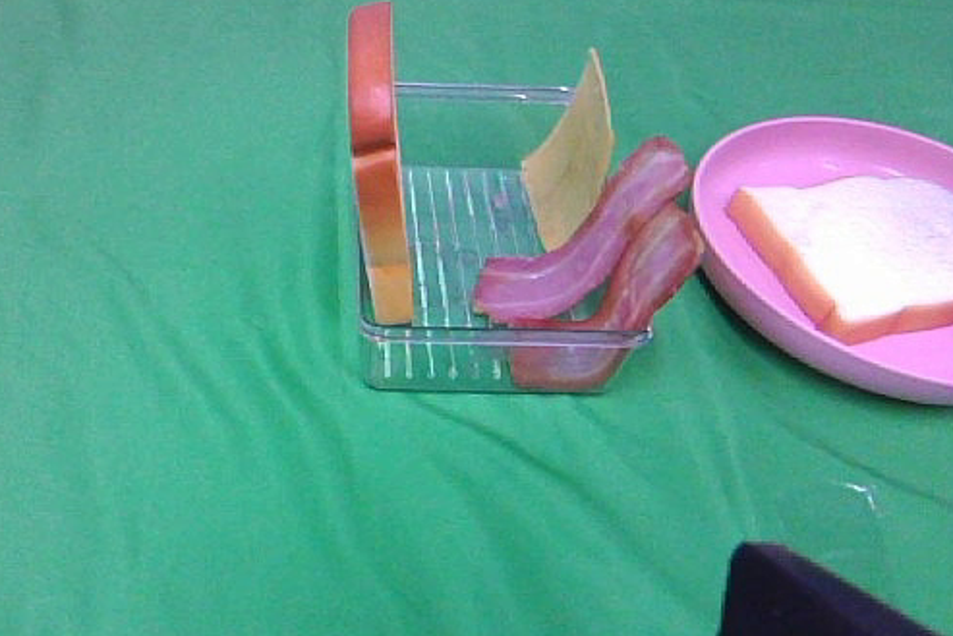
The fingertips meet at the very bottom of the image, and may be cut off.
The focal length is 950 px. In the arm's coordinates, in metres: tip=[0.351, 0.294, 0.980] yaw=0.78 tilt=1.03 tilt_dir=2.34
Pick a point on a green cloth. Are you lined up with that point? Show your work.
Green cloth: pixel (298, 619)
Where the gripper would land if lowered straight down: below the image
Error right in the image ≈ -0.003 m
Error up in the image ≈ 0.107 m
Image right, in the arm's axes = (cos(yaw), sin(yaw)) = (cos(0.78), sin(0.78)) = (0.711, 0.703)
Image up, in the arm's axes = (-sin(yaw), cos(yaw)) = (-0.703, 0.711)
Move = error right * image right + error up * image up = -0.003 * (0.711, 0.703) + 0.107 * (-0.703, 0.711) = (-0.077, 0.074) m
Target = tip + move = (0.351, 0.294) + (-0.077, 0.074) = (0.274, 0.368) m
Distance to move = sqrt((-0.077)^2 + 0.074^2) = 0.107 m
Lined up (within 0.02 m)? 0.107 >= 0.02, so no
